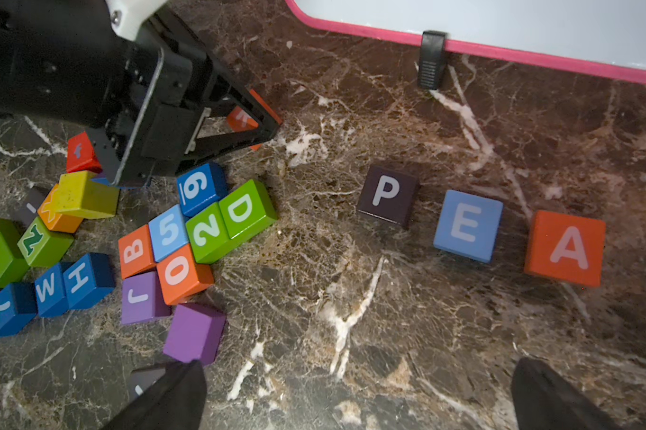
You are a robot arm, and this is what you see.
1. Would pushing the cube at (4, 264) to the right, as seen from the camera, move it toward the purple block at (197, 326)? Answer in JSON.
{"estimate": "yes"}
2. Were the purple block at (197, 326) and the cube at (4, 264) swapped, would the camera then see the cube at (4, 264) to the right or left of the purple block at (197, 326)? Answer in JSON.
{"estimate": "right"}
